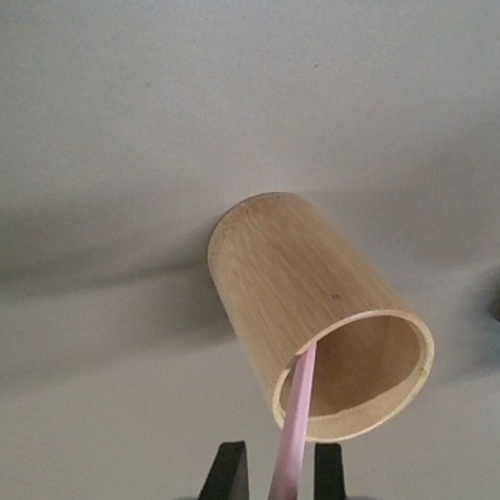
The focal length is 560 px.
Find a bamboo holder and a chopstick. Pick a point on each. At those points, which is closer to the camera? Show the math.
Bamboo holder: at (315, 317), depth: about 23.6 cm
Chopstick: at (298, 403), depth: about 19.5 cm
Depths: 19.5 < 23.6
Closer to the camera: chopstick
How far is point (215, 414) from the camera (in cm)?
40.9
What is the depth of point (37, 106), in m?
0.259
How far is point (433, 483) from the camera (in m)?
0.591
